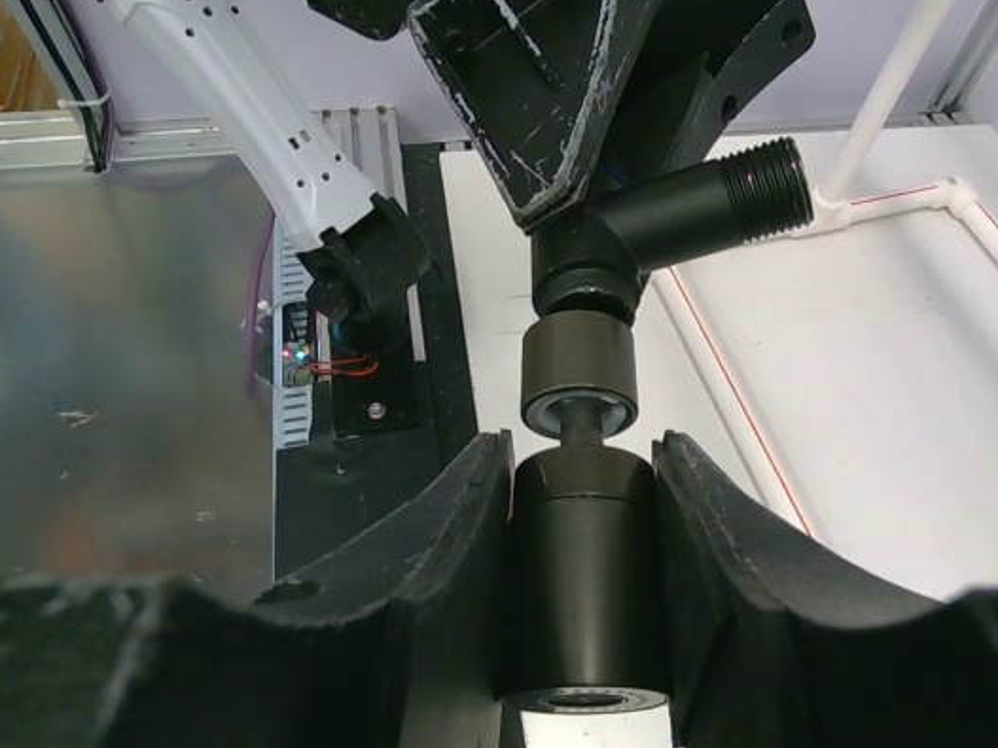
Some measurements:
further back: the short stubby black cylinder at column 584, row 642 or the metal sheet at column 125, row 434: metal sheet
